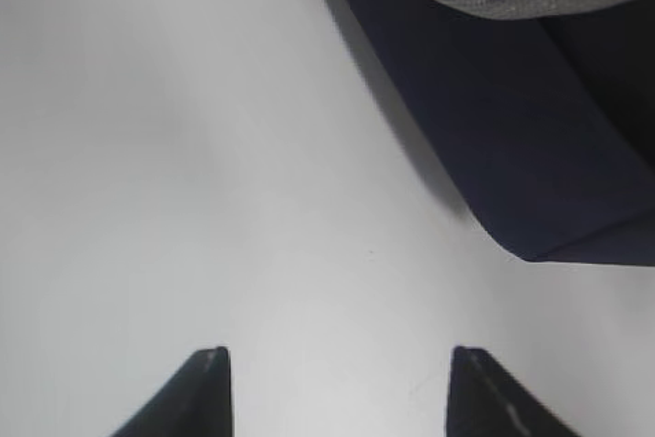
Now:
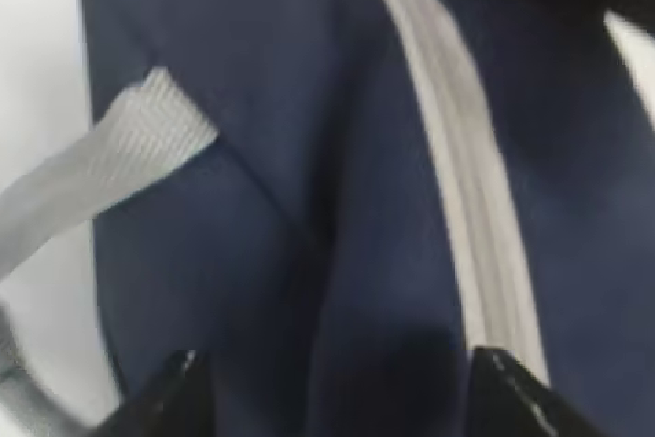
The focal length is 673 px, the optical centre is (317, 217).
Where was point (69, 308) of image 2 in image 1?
out of view
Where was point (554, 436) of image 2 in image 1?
on the gripper
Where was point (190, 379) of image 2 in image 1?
on the gripper
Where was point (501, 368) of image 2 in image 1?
on the gripper
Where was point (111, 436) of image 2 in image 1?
on the gripper
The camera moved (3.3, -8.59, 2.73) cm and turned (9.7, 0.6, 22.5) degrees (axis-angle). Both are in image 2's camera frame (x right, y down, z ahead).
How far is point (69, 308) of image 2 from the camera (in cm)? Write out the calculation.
Same point in image 1: out of view, so can't triangulate
Estimated depth ≈ 34.4 cm
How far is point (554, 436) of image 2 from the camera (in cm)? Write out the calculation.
Same point in image 1: it moves with the camera, so can't triangulate
Estimated depth ≈ 8.7 cm
